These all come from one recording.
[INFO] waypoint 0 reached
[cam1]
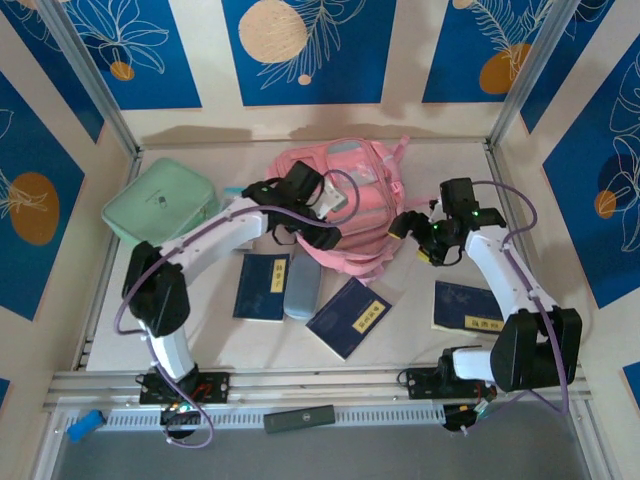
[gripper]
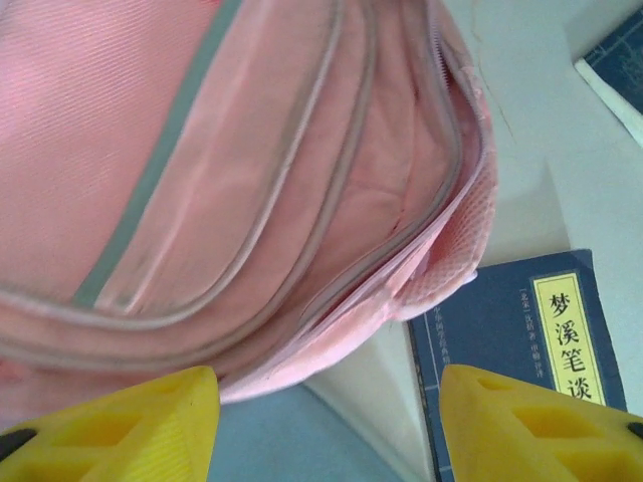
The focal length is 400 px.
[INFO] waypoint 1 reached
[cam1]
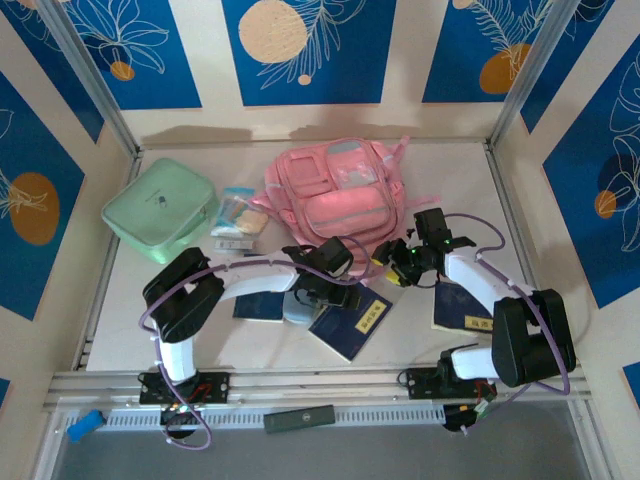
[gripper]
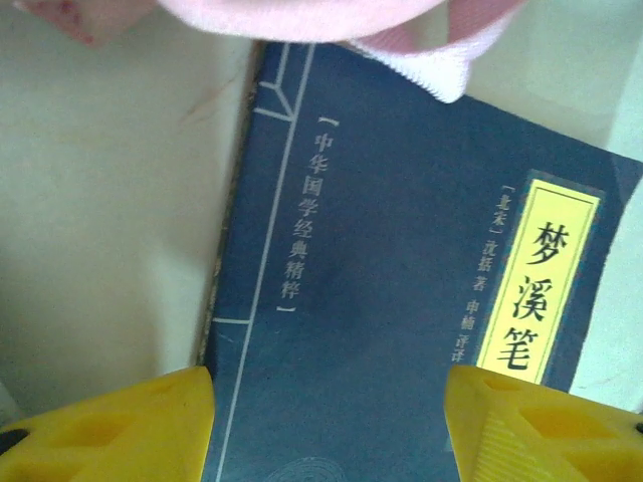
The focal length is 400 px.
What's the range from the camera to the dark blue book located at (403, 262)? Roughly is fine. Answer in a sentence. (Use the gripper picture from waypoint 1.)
The camera is separated from the dark blue book located at (403, 262) by 11 centimeters.
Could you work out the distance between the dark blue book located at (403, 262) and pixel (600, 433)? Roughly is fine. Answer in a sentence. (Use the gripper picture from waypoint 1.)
The real-world distance between the dark blue book located at (403, 262) and pixel (600, 433) is approximately 6 centimeters.
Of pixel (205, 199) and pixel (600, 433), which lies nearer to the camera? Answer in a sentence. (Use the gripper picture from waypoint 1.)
Pixel (205, 199) and pixel (600, 433) differ in depth, and the closer of them is pixel (600, 433).
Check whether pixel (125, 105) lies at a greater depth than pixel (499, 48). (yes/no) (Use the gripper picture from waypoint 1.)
no
